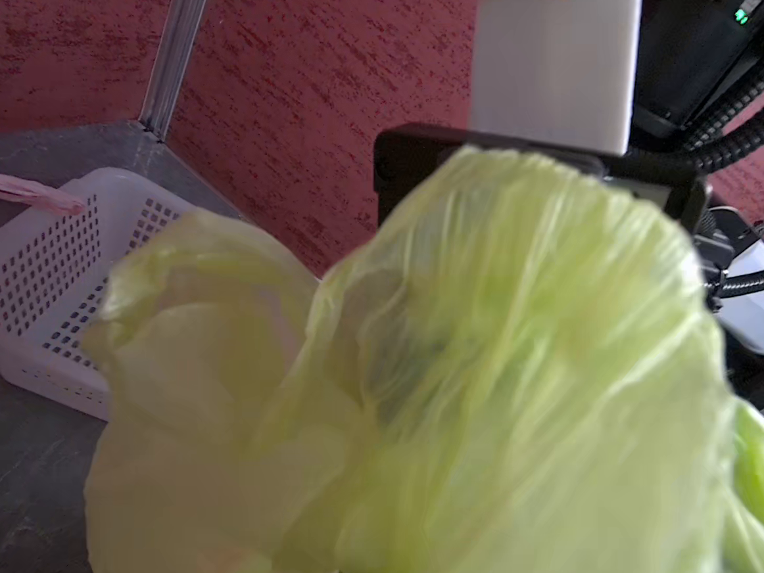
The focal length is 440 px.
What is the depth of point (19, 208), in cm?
51.8
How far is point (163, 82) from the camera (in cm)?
76.3
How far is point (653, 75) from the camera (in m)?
0.168
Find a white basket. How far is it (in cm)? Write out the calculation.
Position in the image: (28, 285)
Endpoints: (14, 383), (103, 168)
Size in the image = sqrt((103 - 14)^2 + (383 - 168)^2) = 233 px
Actual size: about 22.7 cm
Depth = focal length * actual size / size in the image = 440 * 22.7 / 233 = 42.9 cm
